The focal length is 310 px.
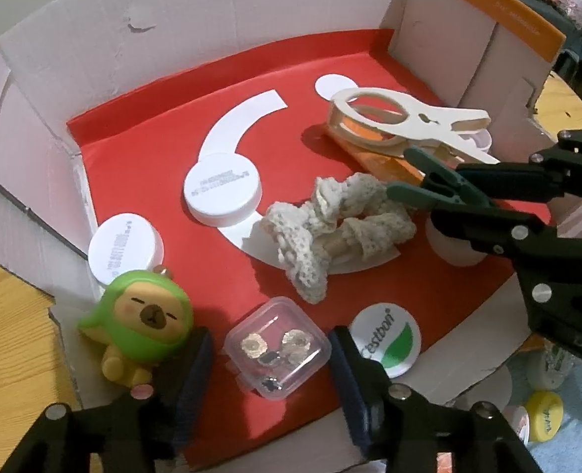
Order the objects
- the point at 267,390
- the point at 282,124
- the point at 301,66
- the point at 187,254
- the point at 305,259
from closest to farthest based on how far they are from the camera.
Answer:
1. the point at 267,390
2. the point at 305,259
3. the point at 187,254
4. the point at 282,124
5. the point at 301,66

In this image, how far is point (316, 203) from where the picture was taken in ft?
0.43

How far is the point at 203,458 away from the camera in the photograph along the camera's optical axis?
10.1 cm

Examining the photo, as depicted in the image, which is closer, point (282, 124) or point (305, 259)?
point (305, 259)

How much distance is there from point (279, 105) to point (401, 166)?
0.09 meters

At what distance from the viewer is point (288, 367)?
10.1cm

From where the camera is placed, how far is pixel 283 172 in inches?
6.40

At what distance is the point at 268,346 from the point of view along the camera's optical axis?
10.5cm

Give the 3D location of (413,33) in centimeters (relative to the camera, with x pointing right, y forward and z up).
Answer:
(10.1, 19.1, 16.4)

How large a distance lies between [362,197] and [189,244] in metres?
0.09

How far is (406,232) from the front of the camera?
0.429 feet

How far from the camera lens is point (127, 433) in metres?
0.05

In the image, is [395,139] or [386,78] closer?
[395,139]

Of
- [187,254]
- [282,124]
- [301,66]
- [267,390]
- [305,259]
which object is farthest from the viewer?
[301,66]

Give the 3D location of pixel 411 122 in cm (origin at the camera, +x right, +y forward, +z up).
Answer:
(6.5, 14.7, 6.1)

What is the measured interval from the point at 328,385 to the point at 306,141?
13.0 cm

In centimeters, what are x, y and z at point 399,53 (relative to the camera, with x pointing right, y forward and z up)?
(9.3, 21.2, 15.4)

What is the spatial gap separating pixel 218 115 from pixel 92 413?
171mm

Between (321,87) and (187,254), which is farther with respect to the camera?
(321,87)

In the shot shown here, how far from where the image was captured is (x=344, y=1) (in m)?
0.16

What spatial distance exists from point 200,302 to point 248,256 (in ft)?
0.10

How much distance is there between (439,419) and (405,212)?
0.09 m

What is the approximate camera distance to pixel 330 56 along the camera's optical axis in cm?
20.1
